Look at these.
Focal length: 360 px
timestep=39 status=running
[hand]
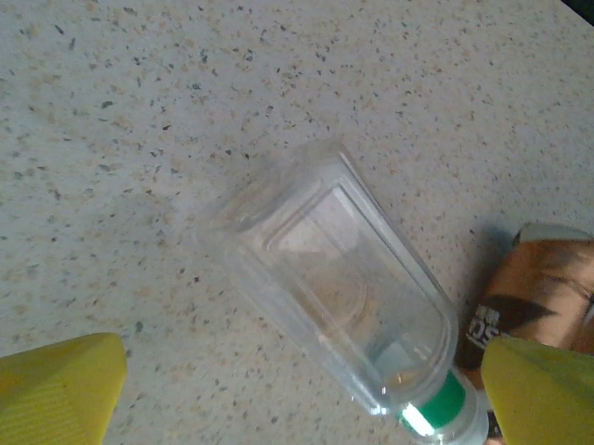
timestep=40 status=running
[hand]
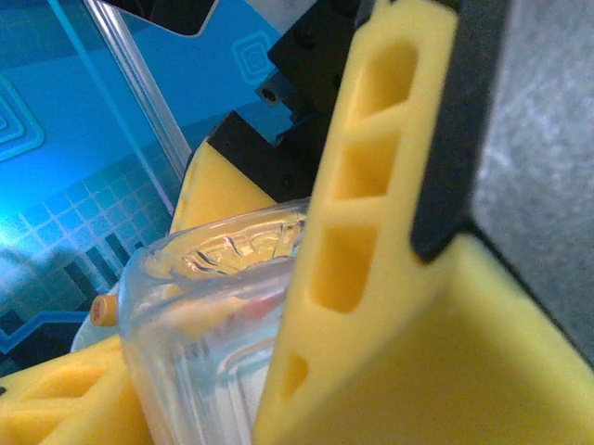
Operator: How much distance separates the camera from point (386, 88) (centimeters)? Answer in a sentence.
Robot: Relative to the camera, point (386, 88) sits at a depth of 4.6 cm.
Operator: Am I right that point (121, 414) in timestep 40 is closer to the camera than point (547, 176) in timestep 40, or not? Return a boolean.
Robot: false
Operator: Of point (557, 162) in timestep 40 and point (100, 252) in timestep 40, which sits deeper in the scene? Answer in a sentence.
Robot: Of the two, point (557, 162) in timestep 40 and point (100, 252) in timestep 40, the farther is point (100, 252) in timestep 40.
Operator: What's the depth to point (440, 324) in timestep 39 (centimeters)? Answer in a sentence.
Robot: Point (440, 324) in timestep 39 lies at roughly 14.4 cm from the camera.
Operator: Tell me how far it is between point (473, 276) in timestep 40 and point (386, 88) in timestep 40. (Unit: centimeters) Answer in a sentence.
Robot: The real-world distance between point (473, 276) in timestep 40 and point (386, 88) in timestep 40 is approximately 2.8 cm.
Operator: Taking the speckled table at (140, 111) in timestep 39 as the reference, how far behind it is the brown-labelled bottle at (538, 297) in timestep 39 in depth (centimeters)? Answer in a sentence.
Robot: Along the depth axis, the brown-labelled bottle at (538, 297) in timestep 39 lies beyond the speckled table at (140, 111) in timestep 39 by 3.3 cm.
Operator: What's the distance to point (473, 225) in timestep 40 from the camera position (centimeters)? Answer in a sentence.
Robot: The camera sees point (473, 225) in timestep 40 at a depth of 2.8 cm.
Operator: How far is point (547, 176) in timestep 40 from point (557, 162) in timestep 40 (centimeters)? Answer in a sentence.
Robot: The distance from point (547, 176) in timestep 40 to point (557, 162) in timestep 40 is 0.2 cm.
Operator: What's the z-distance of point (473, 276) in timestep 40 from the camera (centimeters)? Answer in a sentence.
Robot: The distance from the camera to point (473, 276) in timestep 40 comes out to 2.8 cm.
